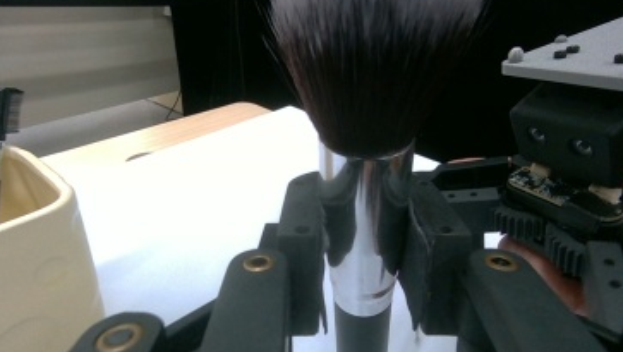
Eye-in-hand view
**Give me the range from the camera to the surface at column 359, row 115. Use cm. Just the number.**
7.2

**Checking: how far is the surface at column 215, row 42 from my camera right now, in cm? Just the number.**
130.6

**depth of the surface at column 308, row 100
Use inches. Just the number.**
3.0

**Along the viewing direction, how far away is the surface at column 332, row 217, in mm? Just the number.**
86

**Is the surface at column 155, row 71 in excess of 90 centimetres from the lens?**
Yes

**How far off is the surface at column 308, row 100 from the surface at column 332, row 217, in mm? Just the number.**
27

